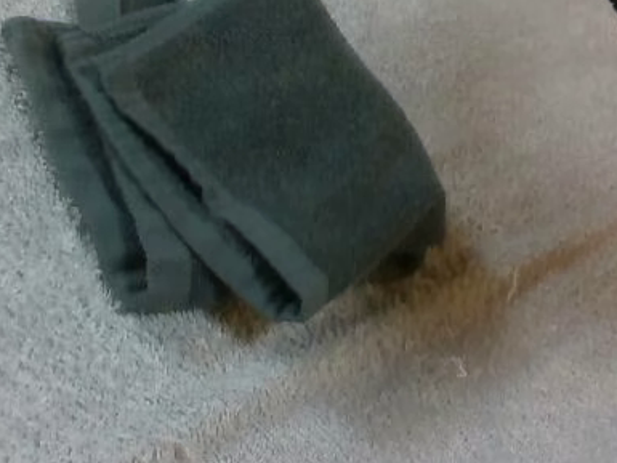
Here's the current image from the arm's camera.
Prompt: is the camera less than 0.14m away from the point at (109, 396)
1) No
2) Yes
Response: 1)

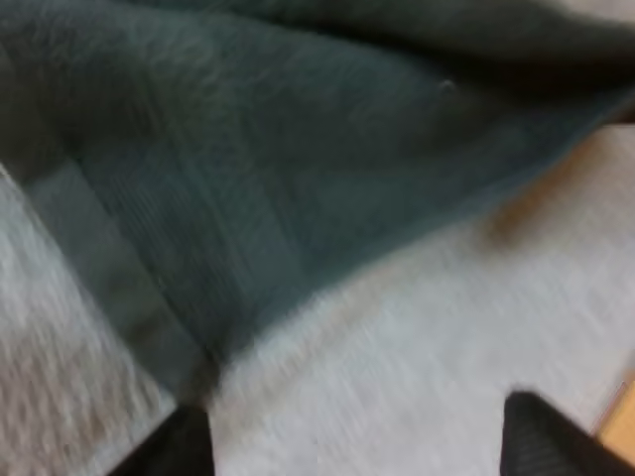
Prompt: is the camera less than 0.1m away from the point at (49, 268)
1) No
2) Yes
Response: 1)

